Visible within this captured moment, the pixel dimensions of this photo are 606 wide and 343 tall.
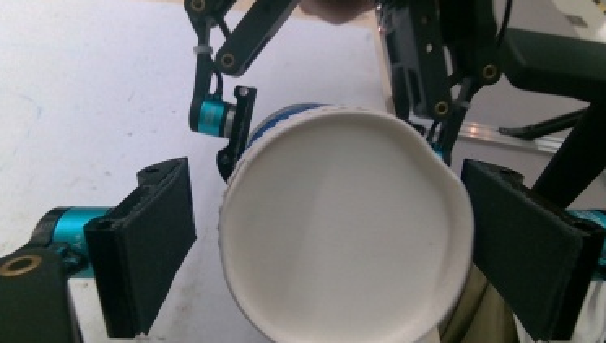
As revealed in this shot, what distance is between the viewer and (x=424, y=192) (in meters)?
0.092

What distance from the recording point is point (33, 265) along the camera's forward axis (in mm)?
59

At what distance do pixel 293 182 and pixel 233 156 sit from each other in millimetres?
65

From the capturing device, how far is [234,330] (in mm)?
202

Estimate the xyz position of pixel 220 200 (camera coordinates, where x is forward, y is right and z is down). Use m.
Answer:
(0.257, -0.061, 0.021)

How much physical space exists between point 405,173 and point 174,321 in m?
0.173

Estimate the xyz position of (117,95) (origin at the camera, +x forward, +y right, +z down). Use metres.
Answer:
(0.315, -0.168, -0.069)

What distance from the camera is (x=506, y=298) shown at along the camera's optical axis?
85 millimetres

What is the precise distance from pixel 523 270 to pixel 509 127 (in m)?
1.443

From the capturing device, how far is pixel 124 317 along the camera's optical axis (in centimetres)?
7.0

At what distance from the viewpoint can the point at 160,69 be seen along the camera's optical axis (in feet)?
1.132

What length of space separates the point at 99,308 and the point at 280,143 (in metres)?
0.182

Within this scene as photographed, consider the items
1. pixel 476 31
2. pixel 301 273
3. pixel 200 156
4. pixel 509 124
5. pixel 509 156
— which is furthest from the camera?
pixel 509 124

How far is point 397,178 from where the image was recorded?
0.298 feet

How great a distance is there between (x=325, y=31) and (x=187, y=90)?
19.0cm

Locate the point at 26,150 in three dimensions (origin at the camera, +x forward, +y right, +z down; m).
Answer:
(0.265, -0.214, -0.016)

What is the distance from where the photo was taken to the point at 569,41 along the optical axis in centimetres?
34.8

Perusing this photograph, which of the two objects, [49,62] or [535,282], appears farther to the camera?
[49,62]

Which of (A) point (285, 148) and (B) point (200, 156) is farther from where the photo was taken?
(B) point (200, 156)

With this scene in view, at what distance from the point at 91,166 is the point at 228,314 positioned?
0.513 feet

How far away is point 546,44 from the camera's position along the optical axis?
1.111ft

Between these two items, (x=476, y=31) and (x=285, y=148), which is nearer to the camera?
(x=285, y=148)

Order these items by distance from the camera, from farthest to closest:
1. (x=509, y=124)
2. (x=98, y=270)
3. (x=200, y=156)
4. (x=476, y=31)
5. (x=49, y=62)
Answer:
(x=509, y=124) → (x=49, y=62) → (x=200, y=156) → (x=476, y=31) → (x=98, y=270)
